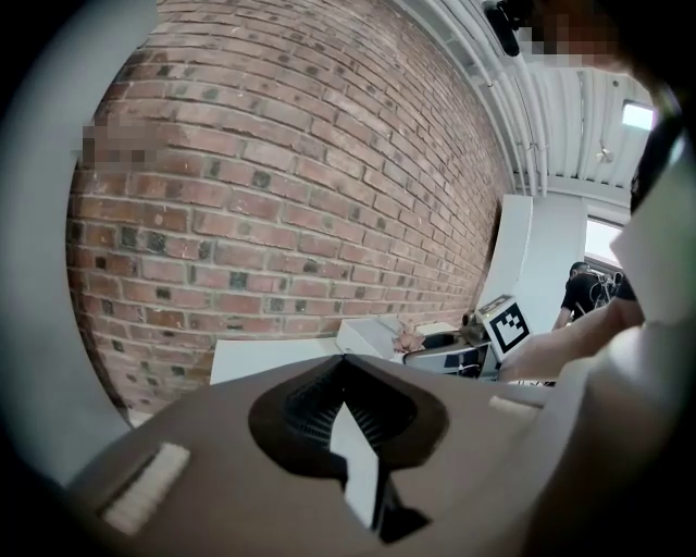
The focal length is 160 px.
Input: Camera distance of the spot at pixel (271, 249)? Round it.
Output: Approximately 15 inches.
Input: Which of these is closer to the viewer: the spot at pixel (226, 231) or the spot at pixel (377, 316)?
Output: The spot at pixel (226, 231) is closer to the camera.
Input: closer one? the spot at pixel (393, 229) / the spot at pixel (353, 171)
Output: The nearer one is the spot at pixel (353, 171).
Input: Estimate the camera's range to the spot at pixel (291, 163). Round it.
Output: Approximately 13 inches.
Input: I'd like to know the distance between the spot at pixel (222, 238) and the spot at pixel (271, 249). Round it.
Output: Roughly 4 inches.
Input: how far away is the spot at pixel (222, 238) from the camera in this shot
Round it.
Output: Its depth is about 12 inches.
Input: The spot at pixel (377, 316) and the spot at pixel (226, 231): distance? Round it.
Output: It's about 22 inches.
